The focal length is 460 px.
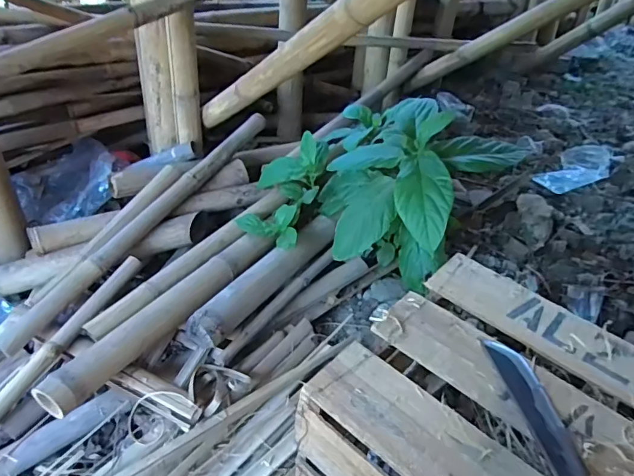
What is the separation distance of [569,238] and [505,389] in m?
1.015

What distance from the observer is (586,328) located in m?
0.596

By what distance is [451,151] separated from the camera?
104.1 cm

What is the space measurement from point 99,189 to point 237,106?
0.466 m

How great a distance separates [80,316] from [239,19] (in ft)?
3.770

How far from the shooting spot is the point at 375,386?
51.0 cm

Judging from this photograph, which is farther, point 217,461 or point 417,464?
point 217,461

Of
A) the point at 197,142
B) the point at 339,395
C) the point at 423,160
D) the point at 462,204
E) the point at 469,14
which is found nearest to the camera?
the point at 339,395

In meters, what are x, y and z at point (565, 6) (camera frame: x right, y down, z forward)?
(0.683, -0.638, 1.326)

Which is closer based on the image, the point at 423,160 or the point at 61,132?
the point at 423,160

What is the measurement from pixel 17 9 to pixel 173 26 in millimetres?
390

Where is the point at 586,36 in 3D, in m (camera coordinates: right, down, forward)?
(1.179, -0.881, 2.104)

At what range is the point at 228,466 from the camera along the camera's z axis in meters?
0.778

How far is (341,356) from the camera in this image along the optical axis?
53.8cm

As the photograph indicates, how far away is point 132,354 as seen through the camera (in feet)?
2.775

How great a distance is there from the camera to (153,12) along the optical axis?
39.69 inches

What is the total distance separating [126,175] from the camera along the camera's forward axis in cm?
115.7

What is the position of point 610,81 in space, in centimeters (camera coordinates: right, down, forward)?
(143.9, -76.9, 236.1)

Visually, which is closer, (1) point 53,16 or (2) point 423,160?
(2) point 423,160

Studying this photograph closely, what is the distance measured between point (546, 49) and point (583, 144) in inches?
28.57

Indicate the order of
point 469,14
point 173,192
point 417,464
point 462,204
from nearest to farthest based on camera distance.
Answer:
point 417,464 < point 173,192 < point 462,204 < point 469,14

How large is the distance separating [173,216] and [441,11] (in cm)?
151.8

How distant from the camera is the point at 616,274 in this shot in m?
1.278
